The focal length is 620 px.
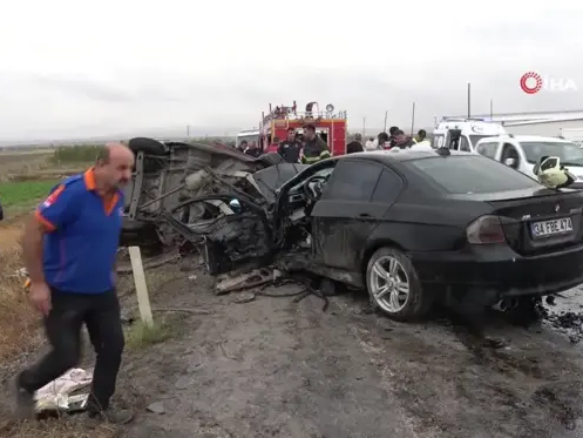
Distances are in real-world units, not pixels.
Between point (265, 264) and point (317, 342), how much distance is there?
1860 mm

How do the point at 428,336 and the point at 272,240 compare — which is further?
the point at 272,240

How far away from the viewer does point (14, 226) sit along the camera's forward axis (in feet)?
68.8

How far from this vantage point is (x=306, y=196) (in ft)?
20.6

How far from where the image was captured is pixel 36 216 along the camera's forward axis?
3.09 meters

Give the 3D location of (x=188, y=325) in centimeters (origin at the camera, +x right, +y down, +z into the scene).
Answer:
(-89, 92, 533)

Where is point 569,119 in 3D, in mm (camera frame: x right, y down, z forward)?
(13115, -4706, 29683)

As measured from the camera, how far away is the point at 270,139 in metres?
20.1

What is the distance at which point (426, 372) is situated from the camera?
13.3 ft

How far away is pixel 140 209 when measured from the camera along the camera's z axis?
333 inches

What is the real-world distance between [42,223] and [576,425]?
2.98 m

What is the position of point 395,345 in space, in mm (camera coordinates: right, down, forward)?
(756, 918, 4529)

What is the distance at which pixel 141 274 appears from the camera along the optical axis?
5.22m

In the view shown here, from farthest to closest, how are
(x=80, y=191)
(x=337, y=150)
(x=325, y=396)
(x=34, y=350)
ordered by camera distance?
(x=337, y=150) → (x=34, y=350) → (x=325, y=396) → (x=80, y=191)

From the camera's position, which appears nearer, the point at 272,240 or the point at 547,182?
the point at 547,182

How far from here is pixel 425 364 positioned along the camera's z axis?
164 inches

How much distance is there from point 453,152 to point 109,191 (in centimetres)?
353

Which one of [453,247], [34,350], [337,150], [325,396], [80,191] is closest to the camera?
[80,191]

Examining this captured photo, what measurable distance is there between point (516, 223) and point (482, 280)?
471 mm

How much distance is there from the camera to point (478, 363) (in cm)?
418

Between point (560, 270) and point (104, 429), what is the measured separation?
3.28 m

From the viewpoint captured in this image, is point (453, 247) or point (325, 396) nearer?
point (325, 396)

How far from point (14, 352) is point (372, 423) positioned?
377 centimetres
